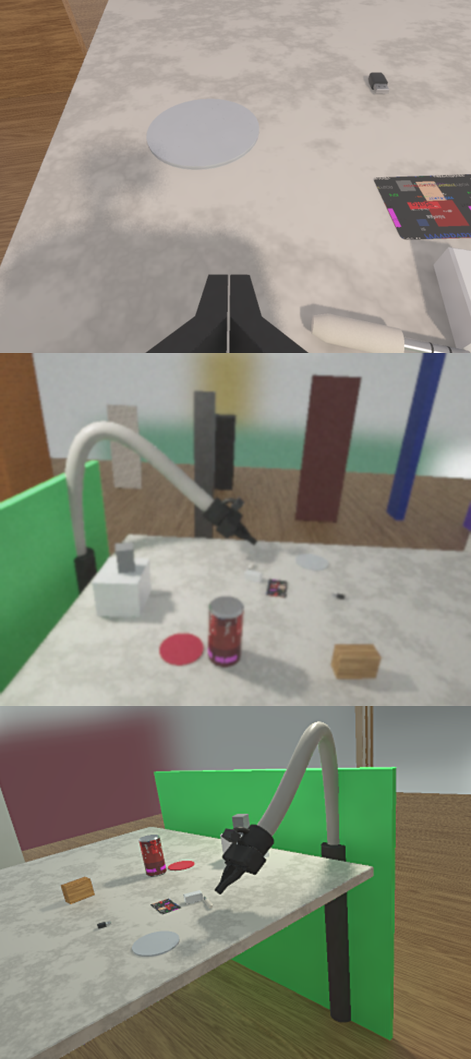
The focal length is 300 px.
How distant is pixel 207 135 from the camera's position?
10.44 inches

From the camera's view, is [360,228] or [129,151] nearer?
[360,228]

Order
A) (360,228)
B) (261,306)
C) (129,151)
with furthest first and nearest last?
(129,151)
(360,228)
(261,306)

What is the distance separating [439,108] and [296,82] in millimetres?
140

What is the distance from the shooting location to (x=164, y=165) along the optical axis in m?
0.246

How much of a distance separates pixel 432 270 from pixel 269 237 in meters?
0.094

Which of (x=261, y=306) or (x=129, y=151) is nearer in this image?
(x=261, y=306)

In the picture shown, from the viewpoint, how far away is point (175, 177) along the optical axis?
0.236 meters

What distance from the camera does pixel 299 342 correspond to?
15.0 centimetres

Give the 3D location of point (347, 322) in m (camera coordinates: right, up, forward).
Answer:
(0.053, -0.069, 0.144)

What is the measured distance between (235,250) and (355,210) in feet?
0.283

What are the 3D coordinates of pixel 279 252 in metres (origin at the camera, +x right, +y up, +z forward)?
(0.027, -0.046, 0.186)

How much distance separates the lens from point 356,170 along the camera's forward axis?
0.768 ft

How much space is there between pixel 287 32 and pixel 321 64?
0.111 m

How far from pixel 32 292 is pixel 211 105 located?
207mm

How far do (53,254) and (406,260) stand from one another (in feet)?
0.704

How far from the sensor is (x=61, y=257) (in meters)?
0.189

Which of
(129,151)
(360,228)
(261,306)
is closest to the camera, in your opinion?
(261,306)

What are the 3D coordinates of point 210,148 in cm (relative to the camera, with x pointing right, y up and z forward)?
(-2.1, 2.3, 25.2)

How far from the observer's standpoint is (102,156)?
0.257 m

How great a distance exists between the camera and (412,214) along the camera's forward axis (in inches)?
7.94

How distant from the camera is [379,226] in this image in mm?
197

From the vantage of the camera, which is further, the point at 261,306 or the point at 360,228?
the point at 360,228
